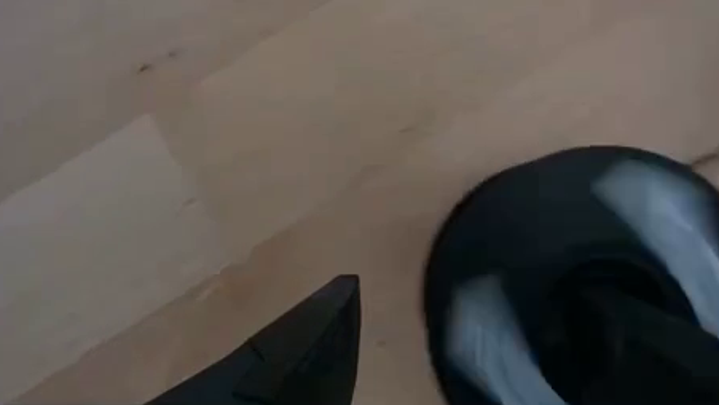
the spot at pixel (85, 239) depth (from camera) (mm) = 135
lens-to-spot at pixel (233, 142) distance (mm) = 133
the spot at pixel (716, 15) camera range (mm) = 124
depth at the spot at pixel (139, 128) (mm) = 135
